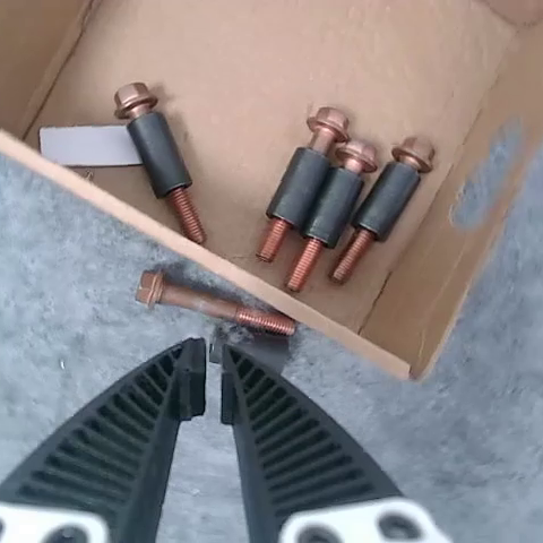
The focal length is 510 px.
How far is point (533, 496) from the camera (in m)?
0.26
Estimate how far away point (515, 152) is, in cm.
20.5
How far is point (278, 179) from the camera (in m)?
0.24
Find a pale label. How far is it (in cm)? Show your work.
Position in the image: (83, 145)
Opposite edges: (89, 125), (91, 166)
Apparent span = sqrt((91 - 89)**2 + (166 - 125)**2) = 41 px
Physical span ~ 1.9 cm
Distance = focal length * physical span / apparent span = 510 * 1.9 / 41 = 23.6 cm
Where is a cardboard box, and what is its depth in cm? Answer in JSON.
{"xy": [248, 67], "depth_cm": 24.2}
